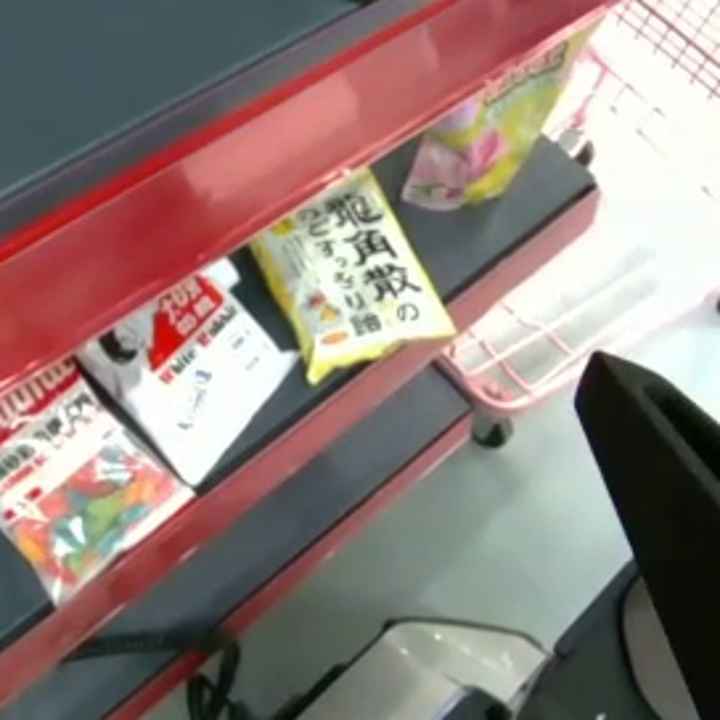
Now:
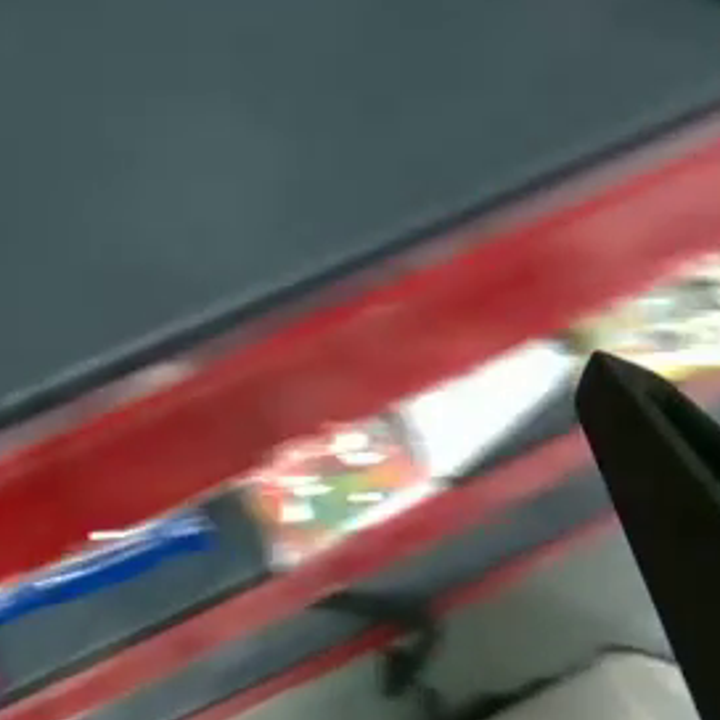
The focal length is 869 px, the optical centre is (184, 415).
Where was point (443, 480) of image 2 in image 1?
[192, 489]
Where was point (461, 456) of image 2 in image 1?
[208, 465]
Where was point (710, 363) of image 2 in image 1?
[403, 336]
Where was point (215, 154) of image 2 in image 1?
out of view
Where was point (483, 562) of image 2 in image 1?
[264, 574]
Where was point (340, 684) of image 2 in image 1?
out of view
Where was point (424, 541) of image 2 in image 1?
[191, 549]
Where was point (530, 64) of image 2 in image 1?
[135, 26]
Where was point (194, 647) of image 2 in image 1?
out of view
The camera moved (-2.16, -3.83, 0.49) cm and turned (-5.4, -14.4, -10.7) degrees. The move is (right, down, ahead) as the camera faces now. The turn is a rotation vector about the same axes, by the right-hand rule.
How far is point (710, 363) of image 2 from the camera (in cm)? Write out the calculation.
Same point in image 1: (403, 336)
Lens distortion: small
Without the rotation = (403, 336) rotated by (5.4, 14.4, 10.7) degrees = (681, 309)
Shift in y = 309 − 363 = -54 px
Pixels from centre = 309 − 415 = -106 px
Depth = (focal length × move down − pixels from centre × move ahead) ÷ shift = (869 × (-3.83) − (-106) × 0.49) ÷ (-54) = (-3328.27 − (-51.94)) ÷ (-54) = -3276.33 ÷ (-54) = 60.7 cm
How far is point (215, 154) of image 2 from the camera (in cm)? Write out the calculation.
Same point in image 1: out of view, so can't triangulate
Depth by eye ≈ 22.5 cm
